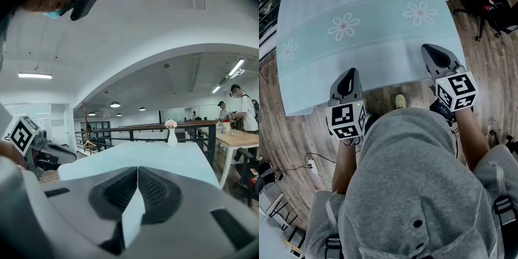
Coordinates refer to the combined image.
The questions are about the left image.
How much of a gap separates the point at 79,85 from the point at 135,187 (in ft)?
13.34

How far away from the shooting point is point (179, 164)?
0.40m

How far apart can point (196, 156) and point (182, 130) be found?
237.92 inches

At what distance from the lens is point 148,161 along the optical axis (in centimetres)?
52.9

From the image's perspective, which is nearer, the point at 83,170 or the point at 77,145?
the point at 83,170

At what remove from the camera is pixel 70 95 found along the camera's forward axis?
3.08 m

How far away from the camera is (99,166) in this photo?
527mm

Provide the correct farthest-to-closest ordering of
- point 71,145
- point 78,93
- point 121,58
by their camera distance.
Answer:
point 71,145 > point 78,93 > point 121,58

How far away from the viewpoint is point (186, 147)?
0.62 metres

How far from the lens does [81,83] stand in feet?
8.79

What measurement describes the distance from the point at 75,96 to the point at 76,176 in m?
4.13

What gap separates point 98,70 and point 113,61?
672 millimetres

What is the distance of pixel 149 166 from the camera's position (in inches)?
17.91

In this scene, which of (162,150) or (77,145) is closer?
(162,150)

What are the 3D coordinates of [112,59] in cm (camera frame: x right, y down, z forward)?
(-48.0, -173.3, 151.6)

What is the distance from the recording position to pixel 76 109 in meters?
3.44

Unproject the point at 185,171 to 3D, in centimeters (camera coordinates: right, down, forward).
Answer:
(29.8, 23.0, 32.1)
